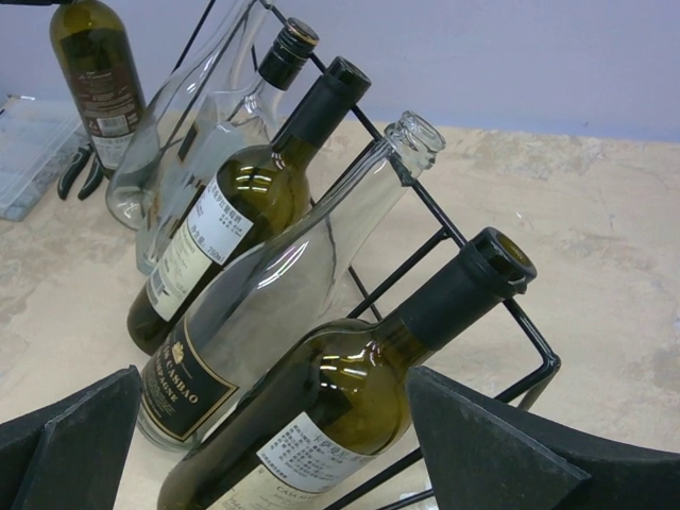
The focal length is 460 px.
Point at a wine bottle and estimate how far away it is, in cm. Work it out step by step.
Pixel: (320, 417)
Edge pixels: (302, 340), (397, 439)
Apparent span = sqrt((397 - 302)^2 + (439 - 340)^2) = 137 px
Physical span: about 6.8 cm
Depth = focal length * physical span / apparent span = 460 * 6.8 / 137 = 22.8 cm
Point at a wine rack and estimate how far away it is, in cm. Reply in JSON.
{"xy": [526, 388], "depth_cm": 19.6}
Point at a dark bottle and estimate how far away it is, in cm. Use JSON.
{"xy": [88, 36], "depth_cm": 40.8}
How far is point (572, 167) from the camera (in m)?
0.527
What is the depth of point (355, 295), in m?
0.464
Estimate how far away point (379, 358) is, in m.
0.225
